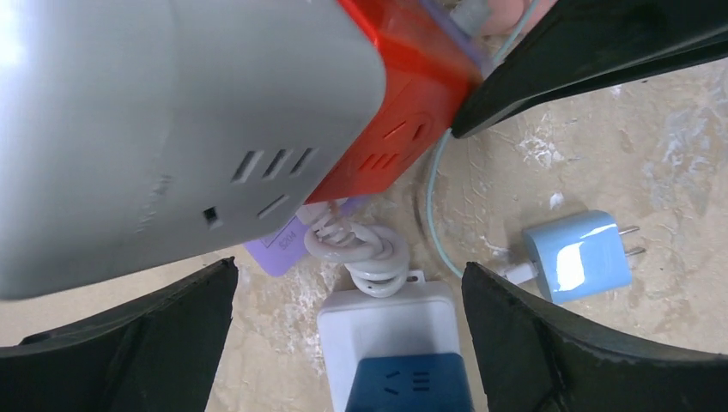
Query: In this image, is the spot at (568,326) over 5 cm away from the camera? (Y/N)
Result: Y
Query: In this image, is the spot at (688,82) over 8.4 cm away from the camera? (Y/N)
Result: Y
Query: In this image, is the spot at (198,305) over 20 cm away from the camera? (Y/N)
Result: N
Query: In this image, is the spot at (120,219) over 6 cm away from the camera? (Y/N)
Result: N
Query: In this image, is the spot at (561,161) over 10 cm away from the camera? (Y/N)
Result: Y
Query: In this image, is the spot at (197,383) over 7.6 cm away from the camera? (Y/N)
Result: Y
